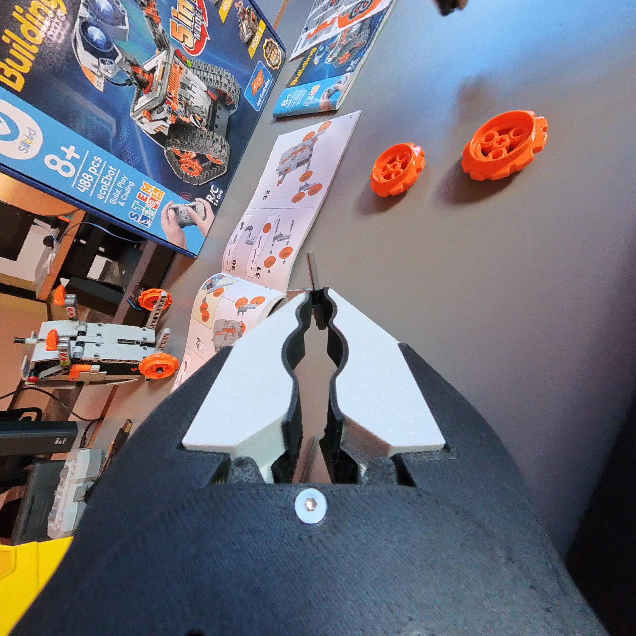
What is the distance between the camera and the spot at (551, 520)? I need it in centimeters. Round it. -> 11
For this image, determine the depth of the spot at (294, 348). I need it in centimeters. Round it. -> 10
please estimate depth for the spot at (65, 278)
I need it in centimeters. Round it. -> 142
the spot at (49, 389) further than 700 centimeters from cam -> no
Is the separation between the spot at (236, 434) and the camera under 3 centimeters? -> no
